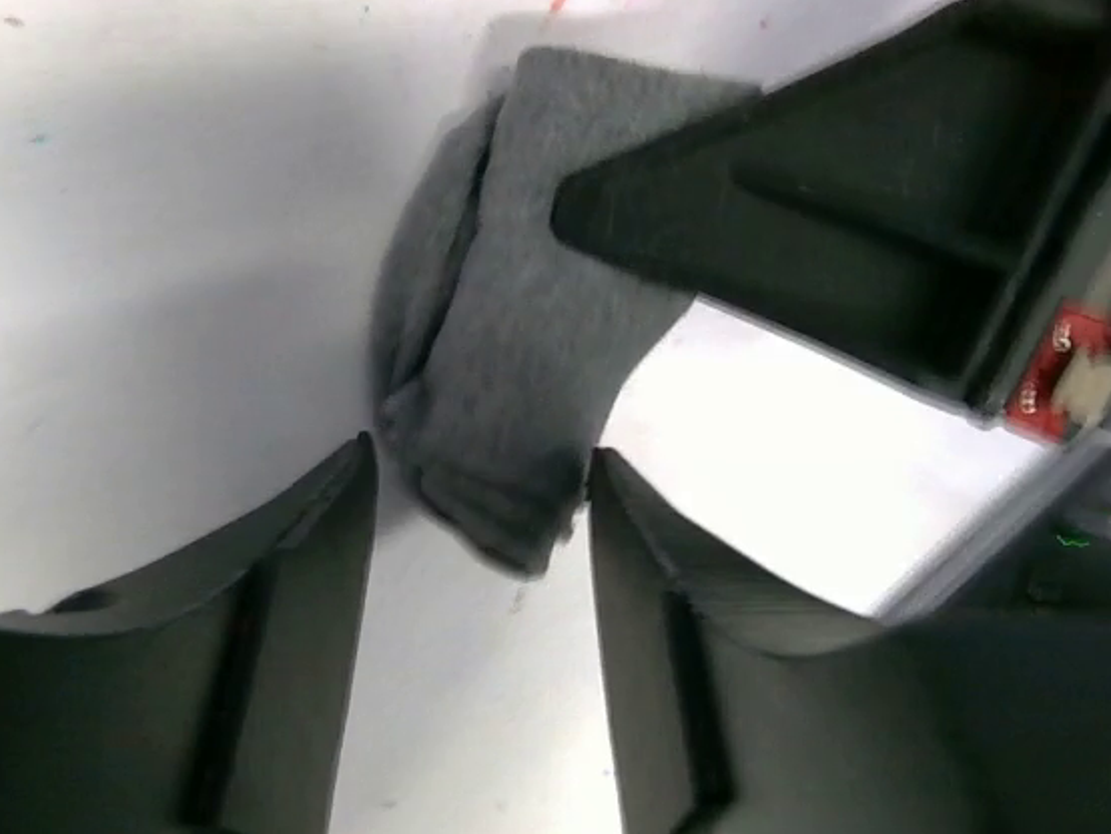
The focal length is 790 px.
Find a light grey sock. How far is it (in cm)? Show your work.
Location: (510, 337)
Edge pixels: (407, 211), (656, 342)
Span in the image = sqrt((656 - 407)**2 + (342 - 211)**2) = 281 px
Physical span ~ 5.9 cm
Depth = focal length * physical span / span in the image = 790 * 5.9 / 281 = 16.6 cm
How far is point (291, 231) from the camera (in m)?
0.15
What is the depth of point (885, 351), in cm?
13.1
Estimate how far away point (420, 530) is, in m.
0.18
